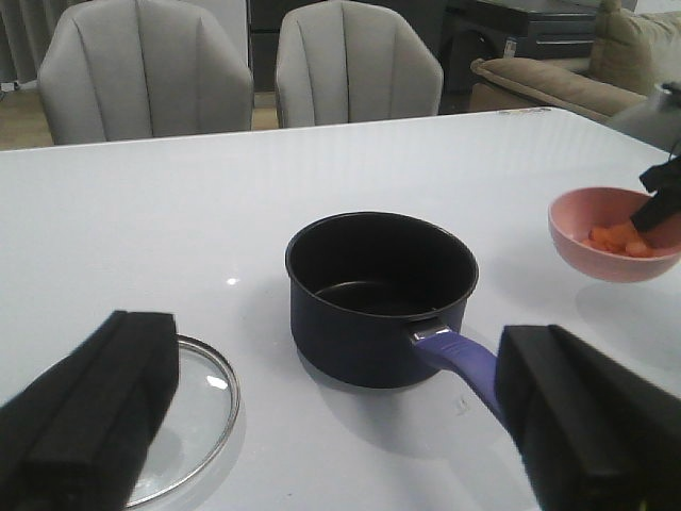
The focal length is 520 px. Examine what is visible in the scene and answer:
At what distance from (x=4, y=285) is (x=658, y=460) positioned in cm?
60.5

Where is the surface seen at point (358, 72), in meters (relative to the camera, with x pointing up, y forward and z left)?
(0.431, 1.417, -0.045)

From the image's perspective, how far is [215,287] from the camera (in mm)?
547

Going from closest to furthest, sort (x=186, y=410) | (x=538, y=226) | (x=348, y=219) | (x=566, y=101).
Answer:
(x=186, y=410)
(x=348, y=219)
(x=538, y=226)
(x=566, y=101)

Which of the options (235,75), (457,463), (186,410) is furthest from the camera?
(235,75)

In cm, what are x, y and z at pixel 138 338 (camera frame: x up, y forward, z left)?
(-1.9, 9.4, 3.6)

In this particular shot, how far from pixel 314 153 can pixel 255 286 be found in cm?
37.9

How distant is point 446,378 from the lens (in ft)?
1.463

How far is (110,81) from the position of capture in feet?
4.006

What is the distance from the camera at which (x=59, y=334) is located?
0.479 meters

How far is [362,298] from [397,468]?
0.190 metres

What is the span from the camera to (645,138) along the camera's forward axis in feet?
3.334

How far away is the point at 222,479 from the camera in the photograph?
0.364 meters

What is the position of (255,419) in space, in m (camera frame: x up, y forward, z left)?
(-0.146, 0.407, 0.066)

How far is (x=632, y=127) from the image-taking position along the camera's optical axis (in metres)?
1.035

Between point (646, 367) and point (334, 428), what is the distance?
288 millimetres

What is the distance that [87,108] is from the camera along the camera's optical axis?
1.187 metres

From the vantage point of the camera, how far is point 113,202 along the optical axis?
70.0 cm

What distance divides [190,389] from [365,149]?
57.1 cm

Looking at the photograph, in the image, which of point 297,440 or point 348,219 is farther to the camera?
point 348,219

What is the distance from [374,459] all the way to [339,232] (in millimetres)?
218

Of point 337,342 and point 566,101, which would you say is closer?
point 337,342

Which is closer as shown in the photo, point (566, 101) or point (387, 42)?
point (387, 42)
